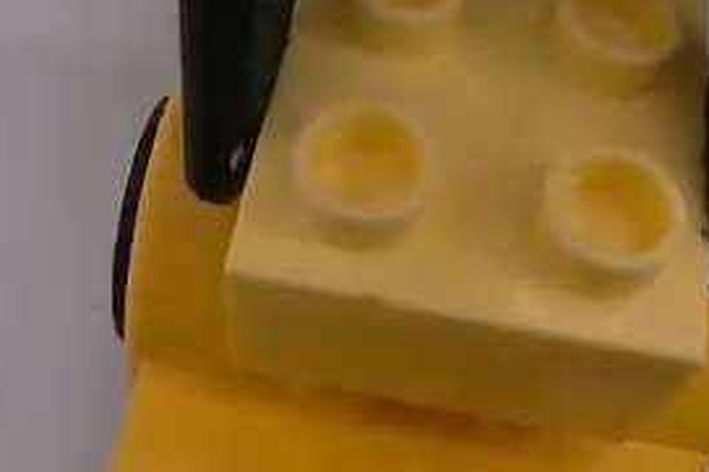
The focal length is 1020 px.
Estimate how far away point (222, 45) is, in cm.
7.3
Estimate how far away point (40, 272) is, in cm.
11.7
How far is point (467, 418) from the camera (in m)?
0.090
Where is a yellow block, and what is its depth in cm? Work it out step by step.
Location: (467, 236)
Endpoints: (264, 123), (703, 203)
Size in pixels = sqrt((703 - 264)^2 + (203 - 123)^2) = 446 px
True size: about 3.3 cm
Depth = focal length * true size / size in pixels = 1020 * 3.3 / 446 = 7.5 cm
